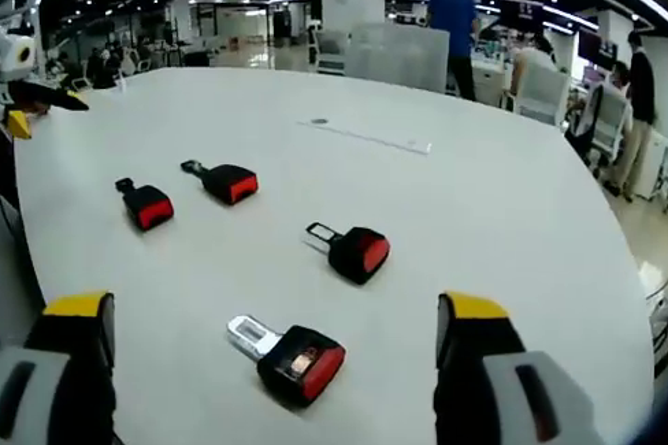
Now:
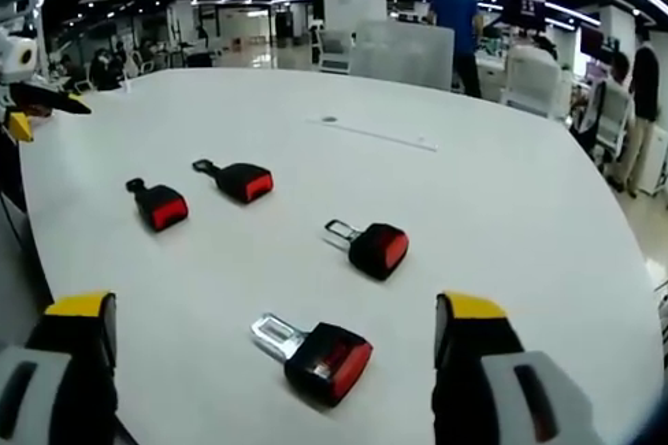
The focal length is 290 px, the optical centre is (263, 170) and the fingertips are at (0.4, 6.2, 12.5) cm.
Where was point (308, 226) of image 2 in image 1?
[291, 229]
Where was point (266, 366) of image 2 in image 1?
[240, 365]
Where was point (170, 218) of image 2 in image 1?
[155, 218]
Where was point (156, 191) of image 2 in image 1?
[144, 191]
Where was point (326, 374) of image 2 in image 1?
[295, 376]
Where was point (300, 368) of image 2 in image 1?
[271, 369]
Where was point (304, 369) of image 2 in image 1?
[275, 369]
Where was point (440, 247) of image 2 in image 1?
[423, 250]
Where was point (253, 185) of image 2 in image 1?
[238, 187]
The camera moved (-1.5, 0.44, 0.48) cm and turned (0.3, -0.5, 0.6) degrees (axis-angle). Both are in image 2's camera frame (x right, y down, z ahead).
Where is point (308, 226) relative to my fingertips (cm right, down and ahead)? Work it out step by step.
Match in image 1: (291, 229)
Lens distortion: small
Corrected for the turn = (291, 229) rotated by (-0.3, 0.5, -0.6) degrees = (294, 230)
Shift in x = 294 - 308 = -14 px
Pixels from centre = 294 - 263 = 31 px
Depth = (focal length * move right - pixels from centre * move ahead) / shift = (290 * (-1.5) - 31 * 0.48) / (-14) = (-435 - 14.88) / (-14) = -449.88 / (-14) = 32.1 cm
Right of the camera ≈ 5.1 cm
Down from the camera ≈ 6.3 cm
Offset = (right, down, depth) - fingertips = (5.1, 6.3, 32.1) - (0.4, 6.2, 12.5) = (4.7, 0.1, 19.6) cm
Between the fingers? no
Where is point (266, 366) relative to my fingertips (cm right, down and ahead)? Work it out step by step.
Match in image 1: (240, 365)
Lens distortion: too large to triangulate
Depth by eye ≈ 17.4 cm
Right of the camera ≈ 0.2 cm
Down from the camera ≈ 14.1 cm
Offset = (right, down, depth) - fingertips = (0.2, 14.1, 17.4) - (0.4, 6.2, 12.5) = (-0.2, 7.9, 4.9) cm
Between the fingers? no
